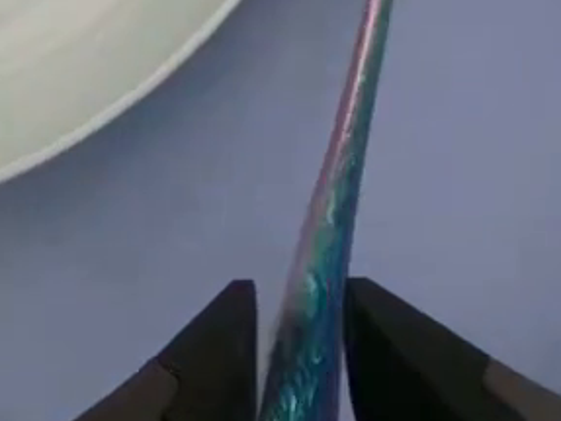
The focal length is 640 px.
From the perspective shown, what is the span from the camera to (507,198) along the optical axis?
0.180 m

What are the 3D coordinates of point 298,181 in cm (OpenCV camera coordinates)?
(0.4, -0.8, 17.4)

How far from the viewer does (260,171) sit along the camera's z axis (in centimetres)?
17.3

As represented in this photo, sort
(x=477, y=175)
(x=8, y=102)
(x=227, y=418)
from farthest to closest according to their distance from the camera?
(x=477, y=175)
(x=8, y=102)
(x=227, y=418)

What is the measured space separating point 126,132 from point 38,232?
0.037m

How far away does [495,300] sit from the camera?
180 mm

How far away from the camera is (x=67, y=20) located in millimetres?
166

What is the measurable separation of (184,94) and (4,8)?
54 mm

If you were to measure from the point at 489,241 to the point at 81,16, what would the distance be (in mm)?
128

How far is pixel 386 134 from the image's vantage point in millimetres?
176

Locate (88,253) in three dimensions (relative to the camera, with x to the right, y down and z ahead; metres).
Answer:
(-0.053, 0.012, 0.170)

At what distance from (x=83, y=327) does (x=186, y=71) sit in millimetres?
76

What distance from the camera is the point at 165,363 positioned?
0.072 m

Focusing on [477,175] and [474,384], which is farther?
[477,175]

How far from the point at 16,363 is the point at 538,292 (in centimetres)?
14.6

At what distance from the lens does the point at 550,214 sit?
0.181m

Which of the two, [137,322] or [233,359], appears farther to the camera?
[137,322]

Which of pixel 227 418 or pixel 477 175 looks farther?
pixel 477 175

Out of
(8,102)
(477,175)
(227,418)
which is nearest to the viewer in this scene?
(227,418)

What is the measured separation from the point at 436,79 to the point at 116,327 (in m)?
0.112

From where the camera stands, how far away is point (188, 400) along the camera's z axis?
2.51 inches

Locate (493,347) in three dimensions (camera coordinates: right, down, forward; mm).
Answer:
(59, 38, 180)

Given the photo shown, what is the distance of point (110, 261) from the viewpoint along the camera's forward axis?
0.171 meters
